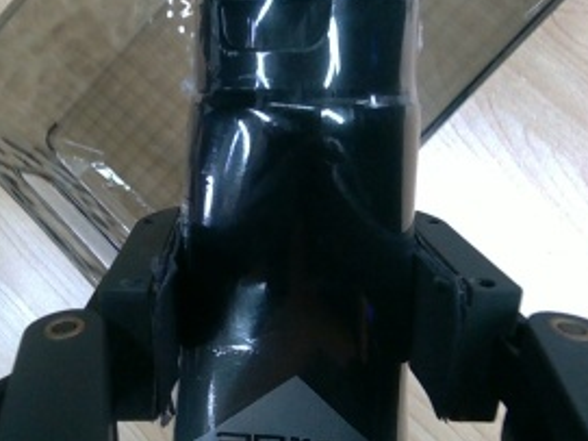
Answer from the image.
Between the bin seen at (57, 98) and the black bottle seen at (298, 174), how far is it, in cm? 21.2 cm
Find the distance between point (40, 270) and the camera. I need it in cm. 25.2 cm
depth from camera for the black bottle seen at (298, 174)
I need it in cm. 7.3 cm
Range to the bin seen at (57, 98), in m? 0.235 m
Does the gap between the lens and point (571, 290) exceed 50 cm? no
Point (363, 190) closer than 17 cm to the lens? yes
